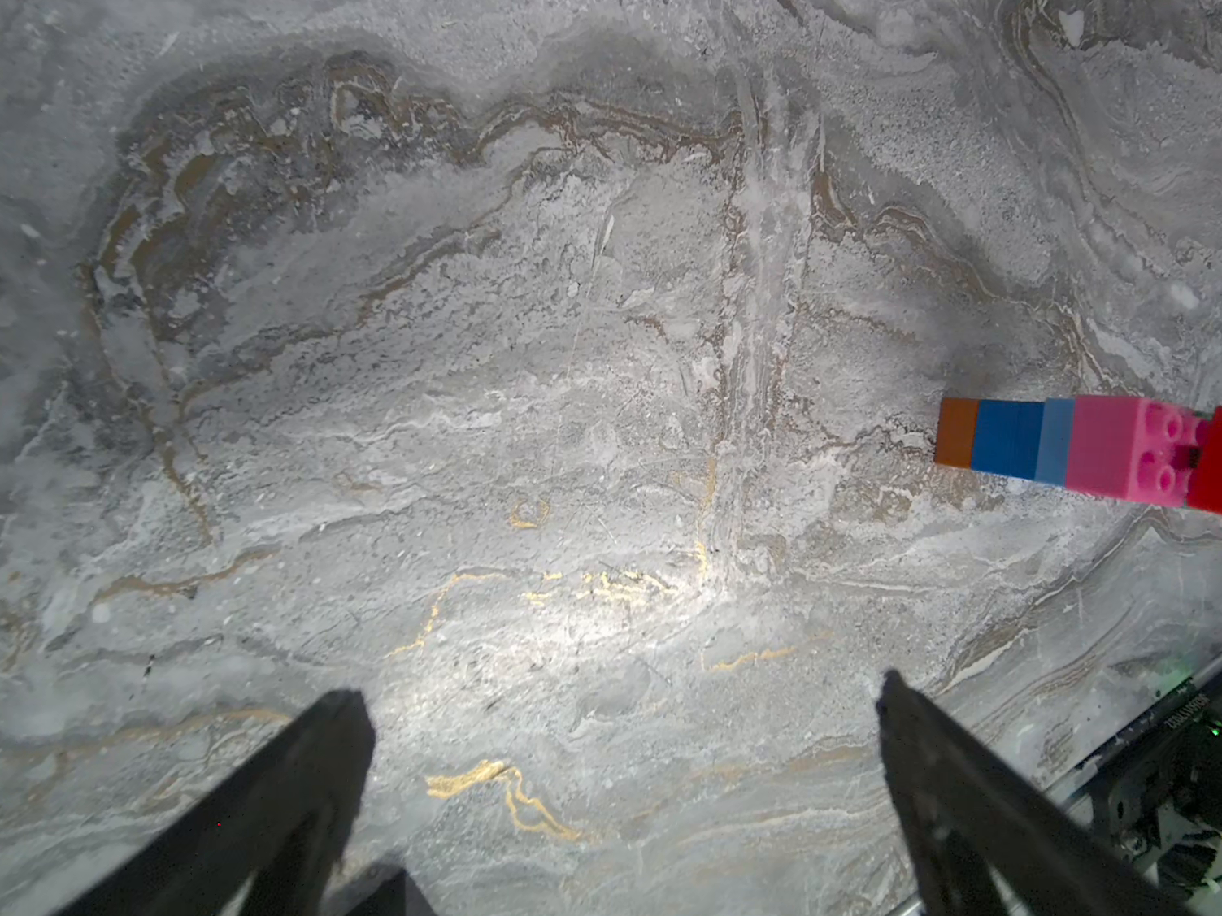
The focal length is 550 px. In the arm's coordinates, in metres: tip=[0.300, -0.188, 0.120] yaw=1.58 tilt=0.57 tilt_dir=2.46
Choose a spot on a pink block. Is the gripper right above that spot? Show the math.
Pink block: pixel (1133, 438)
Where the gripper would land: (510, 554)
Error right in the image ≈ 0.180 m
Error up in the image ≈ 0.040 m
Image right, in the arm's axes = (cos(yaw), sin(yaw)) = (cos(1.58), sin(1.58)) = (-0.009, 1.000)
Image up, in the arm's axes = (-sin(yaw), cos(yaw)) = (-1.000, -0.009)
Move = error right × image right + error up × image up = 0.180 × (-0.009, 1.000) + 0.040 × (-1.000, -0.009) = (-0.042, 0.180) m
Goal = tip + move = (0.300, -0.188) + (-0.042, 0.180) = (0.258, -0.008) m
Distance to move = √((-0.042)² + 0.180²) = 0.185 m
Lined up (within 0.02 m)? 0.185 ≥ 0.02, so no
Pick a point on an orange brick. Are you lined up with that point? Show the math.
Orange brick: pixel (959, 411)
Where the gripper would land: (510, 554)
Error right in the image ≈ 0.213 m
Error up in the image ≈ 0.046 m
Image right, in the arm's axes = (cos(yaw), sin(yaw)) = (cos(1.58), sin(1.58)) = (-0.009, 1.000)
Image up, in the arm's axes = (-sin(yaw), cos(yaw)) = (-1.000, -0.009)
Move = error right × image right + error up × image up = 0.213 × (-0.009, 1.000) + 0.046 × (-1.000, -0.009) = (-0.048, 0.213) m
Goal = tip + move = (0.300, -0.188) + (-0.048, 0.213) = (0.252, 0.025) m
Distance to move = √((-0.048)² + 0.213²) = 0.218 m
Lined up (within 0.02 m)? 0.218 ≥ 0.02, so no
